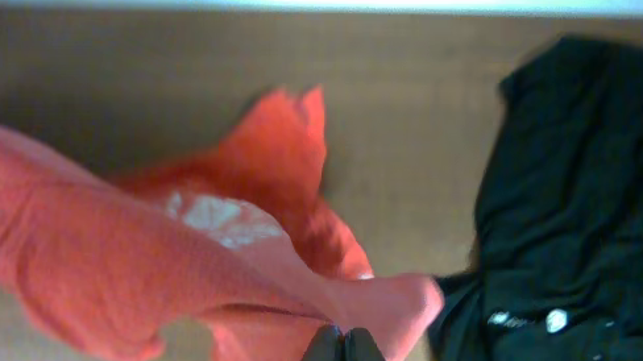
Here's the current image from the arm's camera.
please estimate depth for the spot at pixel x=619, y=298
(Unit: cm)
Maybe 44.1cm.
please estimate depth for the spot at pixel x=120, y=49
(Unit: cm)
Maybe 62.0cm.
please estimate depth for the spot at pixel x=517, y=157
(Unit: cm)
Maybe 51.3cm.
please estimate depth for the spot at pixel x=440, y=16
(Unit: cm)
Maybe 59.5cm.
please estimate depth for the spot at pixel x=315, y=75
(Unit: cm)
Maybe 58.2cm.
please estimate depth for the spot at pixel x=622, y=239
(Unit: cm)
Maybe 46.3cm.
